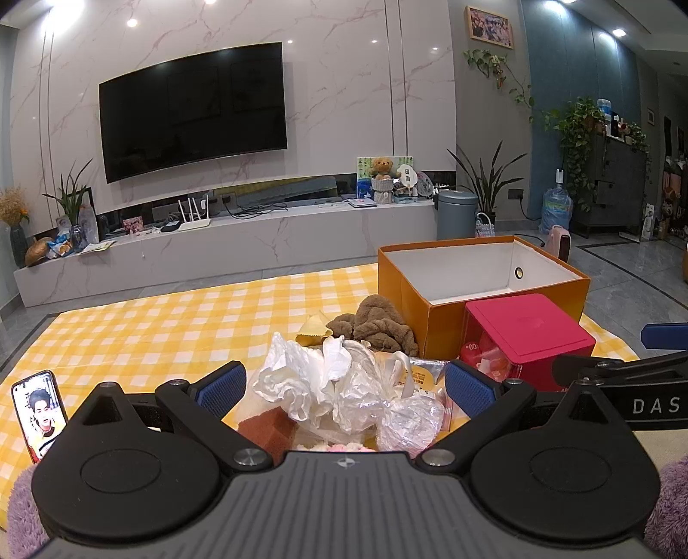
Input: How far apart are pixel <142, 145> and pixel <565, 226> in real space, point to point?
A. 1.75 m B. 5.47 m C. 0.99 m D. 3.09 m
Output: D. 3.09 m
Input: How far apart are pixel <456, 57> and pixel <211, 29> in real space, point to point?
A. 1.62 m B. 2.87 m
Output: A. 1.62 m
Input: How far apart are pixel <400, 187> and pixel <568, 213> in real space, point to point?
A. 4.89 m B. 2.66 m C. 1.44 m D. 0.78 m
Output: C. 1.44 m
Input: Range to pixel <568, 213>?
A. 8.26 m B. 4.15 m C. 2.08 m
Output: C. 2.08 m
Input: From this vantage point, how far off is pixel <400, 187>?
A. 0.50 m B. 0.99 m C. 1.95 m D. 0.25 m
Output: C. 1.95 m
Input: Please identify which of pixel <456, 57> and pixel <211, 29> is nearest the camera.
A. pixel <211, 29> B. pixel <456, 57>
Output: A. pixel <211, 29>
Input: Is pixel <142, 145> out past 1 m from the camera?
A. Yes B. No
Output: A. Yes
